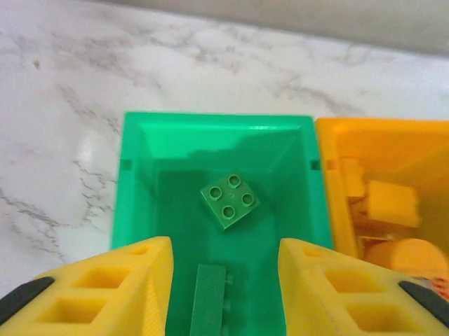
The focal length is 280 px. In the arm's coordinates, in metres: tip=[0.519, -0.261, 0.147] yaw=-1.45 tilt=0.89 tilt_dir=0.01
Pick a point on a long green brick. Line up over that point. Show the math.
Long green brick: at (210, 301)
Spot straight below the gripper: (207, 261)
Offset right in the image ≈ 0.003 m
Offset up in the image ≈ -0.025 m
Image right, in the arm's axes = (cos(yaw), sin(yaw)) = (cos(-1.45), sin(-1.45)) = (0.121, -0.993)
Image up, in the arm's axes = (-sin(yaw), cos(yaw)) = (0.993, 0.121)
Move = offset right × image right + offset up × image up = 0.003 × (0.121, -0.993) + (-0.025) × (0.993, 0.121) = (-0.024, -0.006) m
New position = tip + move = (0.519, -0.261) + (-0.024, -0.006) = (0.495, -0.267) m
Length of the move = √((-0.024)² + (-0.006)²) = 0.025 m
Lined up before moving (within 0.02 m)? 0.025 ≥ 0.02, so no
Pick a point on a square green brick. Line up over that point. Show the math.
Square green brick: at (230, 199)
Spot straight below the gripper: (207, 261)
Offset right in the image ≈ 0.014 m
Offset up in the image ≈ 0.042 m
Image right, in the arm's axes = (cos(yaw), sin(yaw)) = (cos(-1.45), sin(-1.45)) = (0.121, -0.993)
Image up, in the arm's axes = (-sin(yaw), cos(yaw)) = (0.993, 0.121)
Move = offset right × image right + offset up × image up = 0.014 × (0.121, -0.993) + 0.042 × (0.993, 0.121) = (0.043, -0.009) m
New position = tip + move = (0.519, -0.261) + (0.043, -0.009) = (0.562, -0.270) m
Length of the move = √(0.043² + (-0.009)²) = 0.044 m
Lined up before moving (within 0.02 m)? 0.044 ≥ 0.02, so no
